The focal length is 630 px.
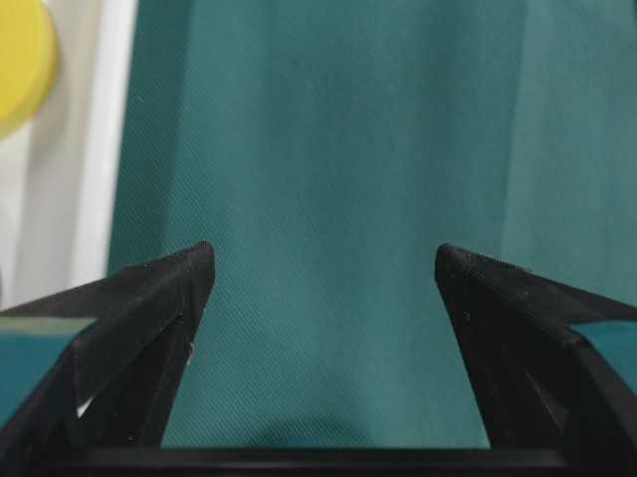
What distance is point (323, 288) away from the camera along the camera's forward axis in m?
0.241

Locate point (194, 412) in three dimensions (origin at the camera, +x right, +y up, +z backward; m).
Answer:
(-0.042, -0.067, -0.236)

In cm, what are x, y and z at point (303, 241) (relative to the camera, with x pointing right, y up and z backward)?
(-0.2, -0.3, -24.1)

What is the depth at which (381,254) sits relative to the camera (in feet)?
0.800

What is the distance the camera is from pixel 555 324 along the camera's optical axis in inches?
3.93

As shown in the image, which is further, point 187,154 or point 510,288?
point 187,154

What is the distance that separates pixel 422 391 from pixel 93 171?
0.475ft

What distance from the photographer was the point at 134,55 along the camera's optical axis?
23.7 cm

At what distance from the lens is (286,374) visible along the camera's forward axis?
0.240 m

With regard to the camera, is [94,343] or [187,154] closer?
[94,343]

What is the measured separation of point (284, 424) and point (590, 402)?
0.548ft

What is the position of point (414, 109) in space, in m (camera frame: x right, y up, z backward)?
(0.041, 0.048, -0.246)

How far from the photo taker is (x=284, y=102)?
0.242 meters

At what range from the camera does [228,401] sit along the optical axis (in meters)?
0.237

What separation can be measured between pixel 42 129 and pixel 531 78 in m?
0.189

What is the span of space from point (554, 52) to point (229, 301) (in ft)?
0.530

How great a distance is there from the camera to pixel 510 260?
0.248 metres

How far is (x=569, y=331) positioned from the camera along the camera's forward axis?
9.7 centimetres

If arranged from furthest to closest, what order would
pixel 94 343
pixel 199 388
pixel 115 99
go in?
pixel 199 388 > pixel 115 99 > pixel 94 343

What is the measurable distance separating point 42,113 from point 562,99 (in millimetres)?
200

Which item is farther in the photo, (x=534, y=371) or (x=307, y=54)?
(x=307, y=54)

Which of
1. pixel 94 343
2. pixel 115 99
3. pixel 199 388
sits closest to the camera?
pixel 94 343

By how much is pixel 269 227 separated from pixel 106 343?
0.138 metres
